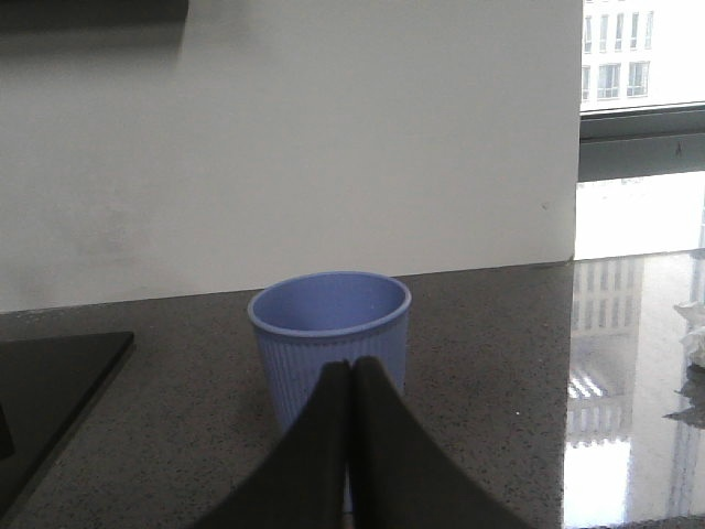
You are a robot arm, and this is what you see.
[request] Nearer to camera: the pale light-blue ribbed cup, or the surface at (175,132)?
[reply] the pale light-blue ribbed cup
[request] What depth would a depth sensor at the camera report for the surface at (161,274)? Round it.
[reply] ~58 centimeters
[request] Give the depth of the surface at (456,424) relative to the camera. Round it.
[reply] ~34 centimeters
